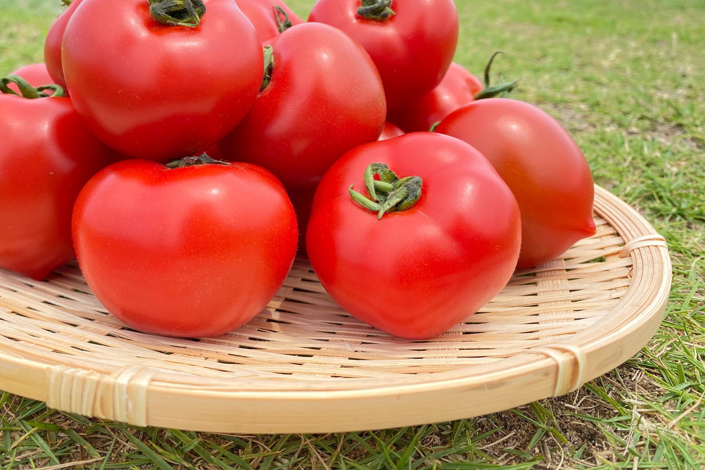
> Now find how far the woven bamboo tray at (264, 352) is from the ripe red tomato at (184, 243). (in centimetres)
5.1
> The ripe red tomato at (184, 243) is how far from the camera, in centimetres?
32.3
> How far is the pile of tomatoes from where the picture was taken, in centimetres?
37.6
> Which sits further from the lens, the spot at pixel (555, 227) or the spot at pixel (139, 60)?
spot at pixel (555, 227)
